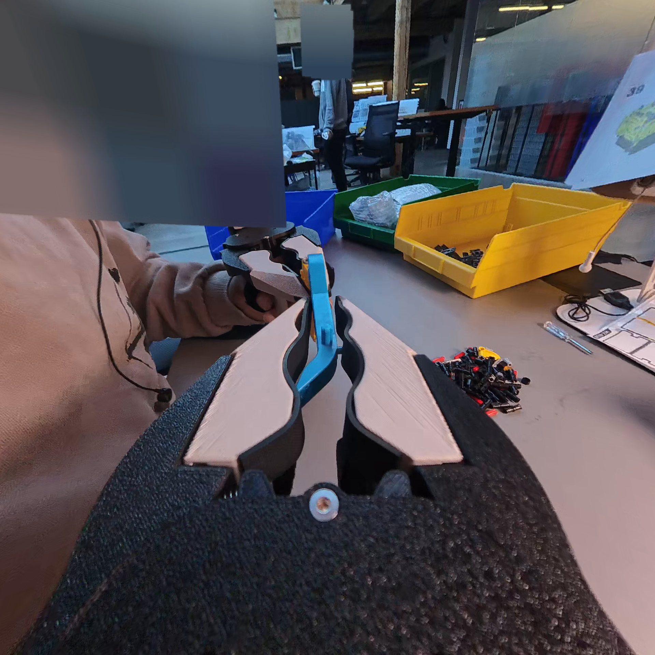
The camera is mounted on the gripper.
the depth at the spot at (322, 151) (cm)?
I'd estimate 316.0 cm.
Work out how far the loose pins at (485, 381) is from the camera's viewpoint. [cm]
About 28.0 cm.
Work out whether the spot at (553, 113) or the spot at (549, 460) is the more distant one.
The spot at (553, 113) is farther.
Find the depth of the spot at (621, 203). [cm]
Somewhere near 41.1 cm.
